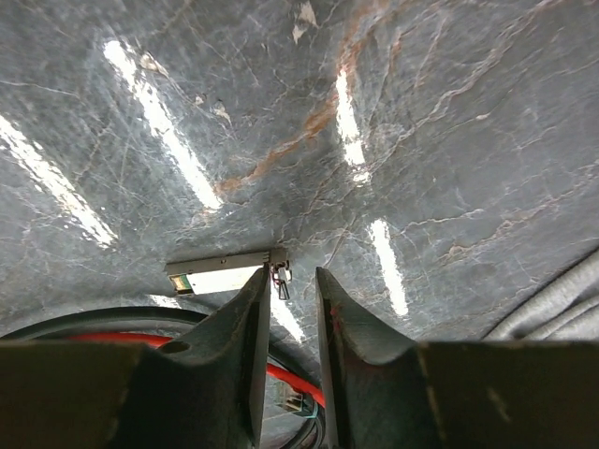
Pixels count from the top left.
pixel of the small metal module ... column 220, row 276
